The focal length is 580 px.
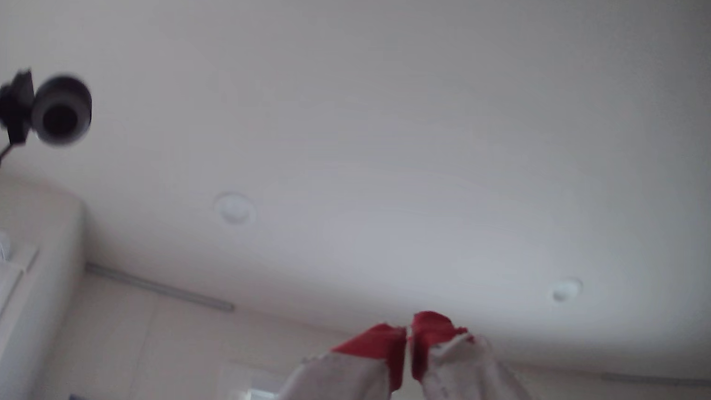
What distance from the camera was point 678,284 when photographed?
6.609ft

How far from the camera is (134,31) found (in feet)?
4.94

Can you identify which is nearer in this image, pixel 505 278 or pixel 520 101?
pixel 520 101

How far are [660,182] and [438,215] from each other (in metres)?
0.81

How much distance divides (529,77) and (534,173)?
33.5 centimetres

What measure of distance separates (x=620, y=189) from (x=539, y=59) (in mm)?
573

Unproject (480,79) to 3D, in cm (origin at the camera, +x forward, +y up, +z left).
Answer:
(158.8, 34.7, -35.7)

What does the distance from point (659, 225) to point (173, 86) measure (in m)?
1.73

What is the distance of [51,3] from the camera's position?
1424mm

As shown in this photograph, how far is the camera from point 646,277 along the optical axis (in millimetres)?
1988

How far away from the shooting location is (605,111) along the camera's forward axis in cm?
161.6

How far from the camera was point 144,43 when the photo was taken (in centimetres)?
152.8

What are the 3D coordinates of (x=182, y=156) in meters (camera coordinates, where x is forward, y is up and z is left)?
(1.757, 0.139, 0.548)

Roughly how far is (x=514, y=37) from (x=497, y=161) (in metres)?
0.41

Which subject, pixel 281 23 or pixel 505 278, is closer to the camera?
pixel 281 23

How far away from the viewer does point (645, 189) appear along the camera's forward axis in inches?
69.74

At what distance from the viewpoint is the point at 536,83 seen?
158.3 centimetres

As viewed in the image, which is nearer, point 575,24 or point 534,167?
point 575,24

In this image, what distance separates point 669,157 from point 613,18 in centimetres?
56.0

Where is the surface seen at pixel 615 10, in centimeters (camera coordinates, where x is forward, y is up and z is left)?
(142.9, 56.1, -75.3)

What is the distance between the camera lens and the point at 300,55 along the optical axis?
1563 millimetres
